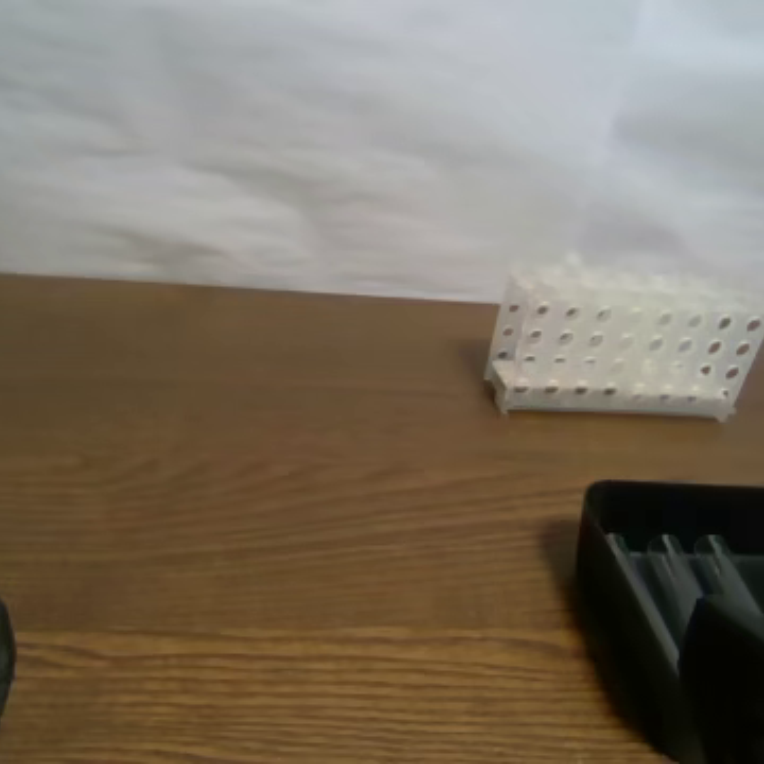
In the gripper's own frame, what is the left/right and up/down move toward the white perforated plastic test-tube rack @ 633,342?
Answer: It's 19.1 cm to the right and 11.1 cm down in the gripper's frame.
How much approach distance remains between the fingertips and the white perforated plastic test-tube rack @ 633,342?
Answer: Estimated 37.4 cm.
